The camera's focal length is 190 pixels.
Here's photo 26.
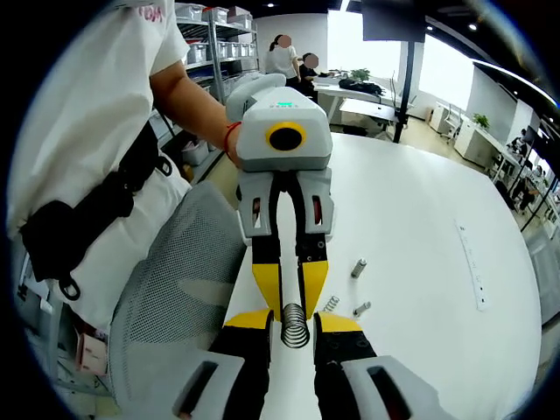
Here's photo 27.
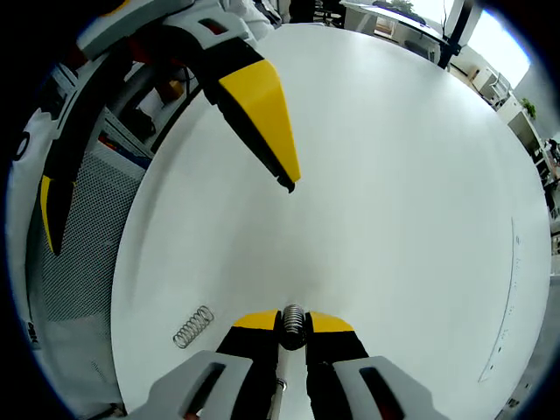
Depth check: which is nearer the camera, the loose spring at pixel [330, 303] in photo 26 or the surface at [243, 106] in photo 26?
the surface at [243, 106] in photo 26

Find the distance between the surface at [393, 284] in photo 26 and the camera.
31.2 centimeters

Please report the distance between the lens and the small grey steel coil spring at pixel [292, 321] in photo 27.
9.9 centimeters

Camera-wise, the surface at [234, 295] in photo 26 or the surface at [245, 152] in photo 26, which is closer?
the surface at [245, 152] in photo 26

